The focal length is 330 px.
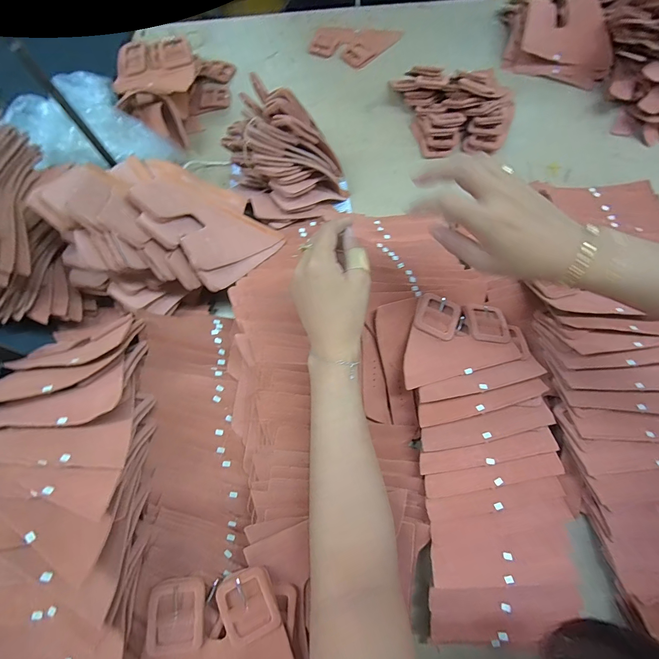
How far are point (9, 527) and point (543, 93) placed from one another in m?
0.86

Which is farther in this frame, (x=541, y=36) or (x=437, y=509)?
(x=541, y=36)

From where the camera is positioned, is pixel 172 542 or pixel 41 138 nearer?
pixel 172 542

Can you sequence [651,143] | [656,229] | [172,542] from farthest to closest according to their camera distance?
[651,143], [656,229], [172,542]

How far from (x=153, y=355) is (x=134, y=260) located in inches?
3.95

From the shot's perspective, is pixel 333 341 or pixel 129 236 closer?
pixel 333 341

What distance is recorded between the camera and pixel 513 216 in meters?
0.26

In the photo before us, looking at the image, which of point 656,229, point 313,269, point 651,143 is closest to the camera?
point 313,269

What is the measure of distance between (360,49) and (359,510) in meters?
0.72

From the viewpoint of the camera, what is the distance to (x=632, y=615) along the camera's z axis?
0.32 meters

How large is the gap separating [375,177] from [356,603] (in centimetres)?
51.4

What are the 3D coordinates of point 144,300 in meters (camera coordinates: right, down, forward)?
(-0.216, -0.034, 0.388)

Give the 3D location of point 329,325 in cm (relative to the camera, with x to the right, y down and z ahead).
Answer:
(0.0, -0.4, 29.4)

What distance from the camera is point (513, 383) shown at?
0.36 meters

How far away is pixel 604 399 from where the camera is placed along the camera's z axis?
0.35 meters

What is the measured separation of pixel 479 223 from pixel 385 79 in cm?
46.9

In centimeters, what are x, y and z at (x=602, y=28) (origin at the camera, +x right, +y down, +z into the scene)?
(43.3, -47.8, 52.6)

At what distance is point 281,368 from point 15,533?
25.0 centimetres

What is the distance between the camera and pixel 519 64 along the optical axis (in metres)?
0.57

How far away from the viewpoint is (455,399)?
35.5 cm

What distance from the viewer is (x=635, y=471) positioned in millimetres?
339

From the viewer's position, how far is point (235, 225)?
0.42m

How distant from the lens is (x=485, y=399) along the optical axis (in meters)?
0.36
